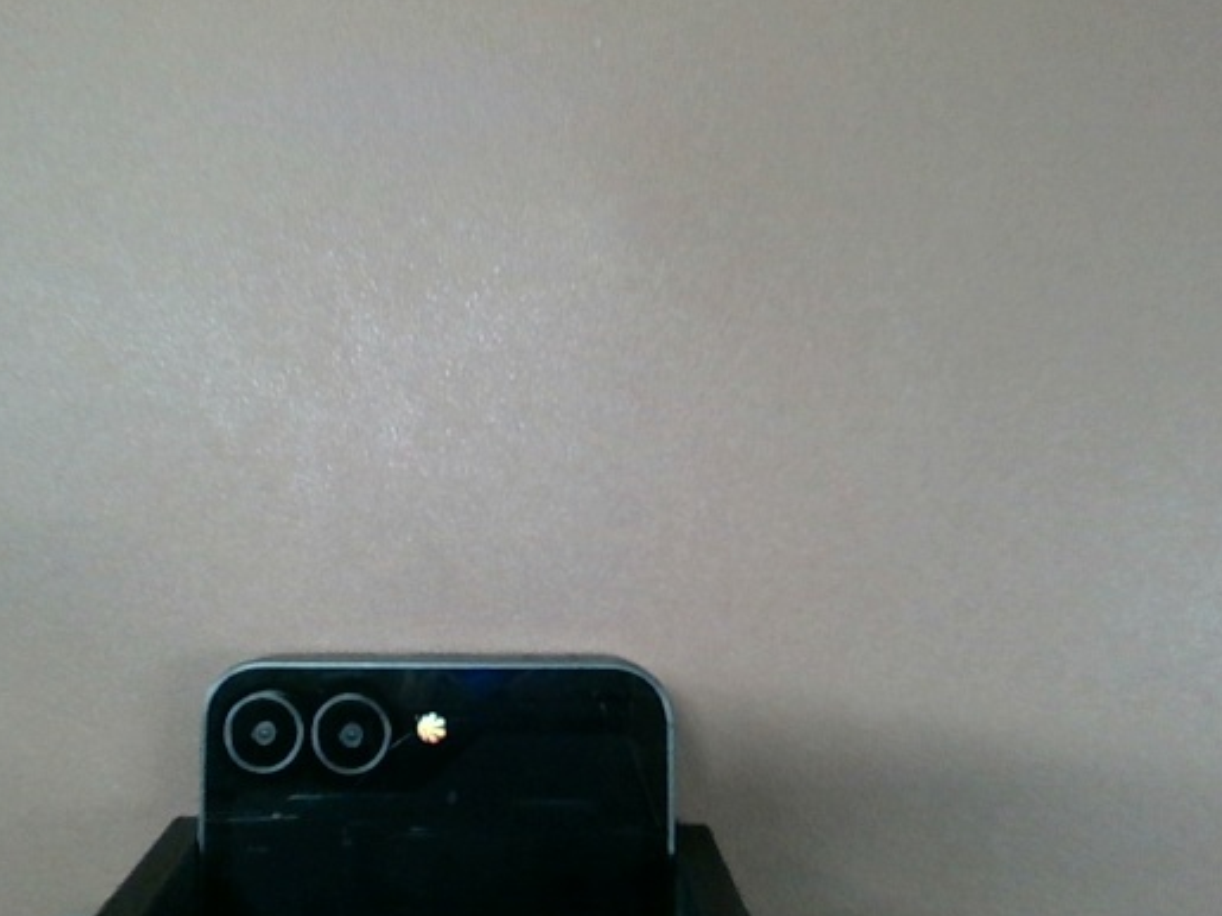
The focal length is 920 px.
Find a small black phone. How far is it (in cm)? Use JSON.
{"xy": [437, 836], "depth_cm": 13.9}
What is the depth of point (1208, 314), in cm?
15.6
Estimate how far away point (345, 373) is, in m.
0.163
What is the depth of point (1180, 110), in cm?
15.9
